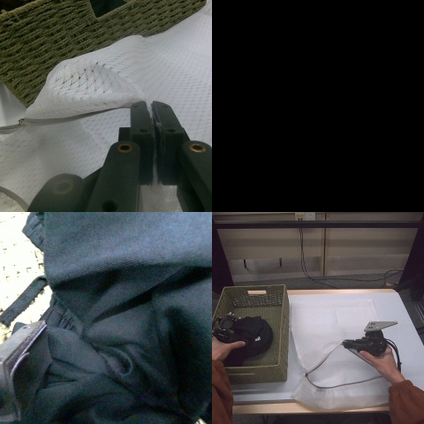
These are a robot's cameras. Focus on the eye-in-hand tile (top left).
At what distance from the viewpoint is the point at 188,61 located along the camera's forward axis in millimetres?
258

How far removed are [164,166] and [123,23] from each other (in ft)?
0.863

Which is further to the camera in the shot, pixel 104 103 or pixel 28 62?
pixel 28 62

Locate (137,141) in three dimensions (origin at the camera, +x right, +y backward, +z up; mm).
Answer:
(13, -79, -15)

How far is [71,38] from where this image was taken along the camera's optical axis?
10.67 inches

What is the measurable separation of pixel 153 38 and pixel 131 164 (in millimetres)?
300

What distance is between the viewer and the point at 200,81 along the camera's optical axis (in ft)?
0.744

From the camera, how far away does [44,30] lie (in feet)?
0.828

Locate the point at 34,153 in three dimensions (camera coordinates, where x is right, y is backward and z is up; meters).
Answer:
(-0.079, -0.226, -0.053)

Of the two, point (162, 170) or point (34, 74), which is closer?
point (162, 170)

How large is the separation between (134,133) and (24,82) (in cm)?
23.1

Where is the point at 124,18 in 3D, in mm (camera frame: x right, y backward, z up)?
(28, -288, 133)

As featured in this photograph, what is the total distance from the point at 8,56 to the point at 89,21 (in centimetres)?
11.3

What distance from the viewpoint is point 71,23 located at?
0.262 metres

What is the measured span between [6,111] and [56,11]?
169 millimetres

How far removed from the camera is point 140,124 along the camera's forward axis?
0.085 meters

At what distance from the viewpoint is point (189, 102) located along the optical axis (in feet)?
0.698

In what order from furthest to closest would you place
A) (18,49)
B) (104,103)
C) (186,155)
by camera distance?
1. (18,49)
2. (104,103)
3. (186,155)

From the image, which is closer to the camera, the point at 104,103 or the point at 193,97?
the point at 104,103

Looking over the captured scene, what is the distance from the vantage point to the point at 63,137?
0.718ft

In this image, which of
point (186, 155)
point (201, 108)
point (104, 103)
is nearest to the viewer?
point (186, 155)

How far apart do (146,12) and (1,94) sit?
279 mm

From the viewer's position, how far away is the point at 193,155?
6.4 centimetres
